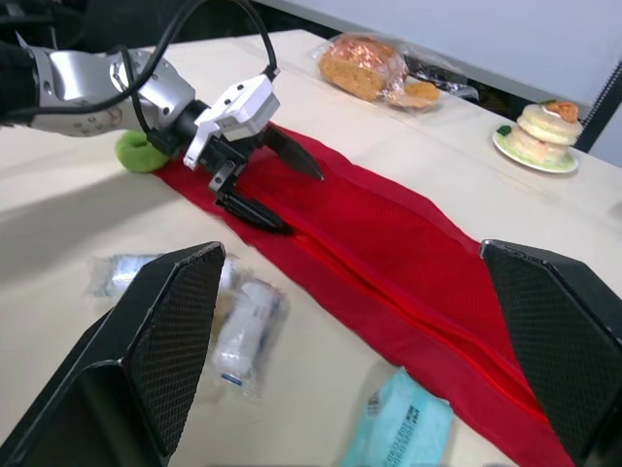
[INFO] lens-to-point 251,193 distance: 0.375 metres.
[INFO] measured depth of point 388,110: 0.601 metres.
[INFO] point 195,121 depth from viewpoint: 0.322 metres.
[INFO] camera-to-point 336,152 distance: 0.455 metres.
